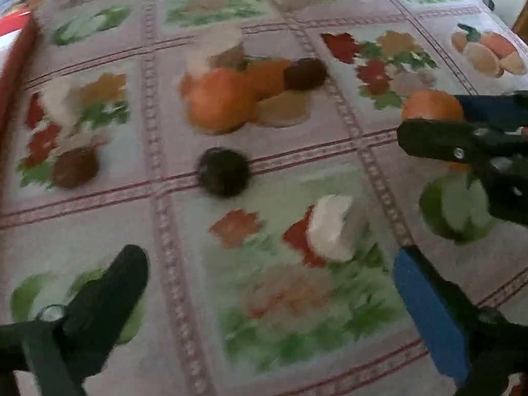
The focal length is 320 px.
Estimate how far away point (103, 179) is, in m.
0.163
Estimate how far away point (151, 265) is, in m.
0.141
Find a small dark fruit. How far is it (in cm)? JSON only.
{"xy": [224, 173], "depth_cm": 15.2}
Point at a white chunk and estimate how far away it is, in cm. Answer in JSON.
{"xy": [339, 218], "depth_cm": 13.3}
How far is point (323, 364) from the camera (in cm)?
11.9
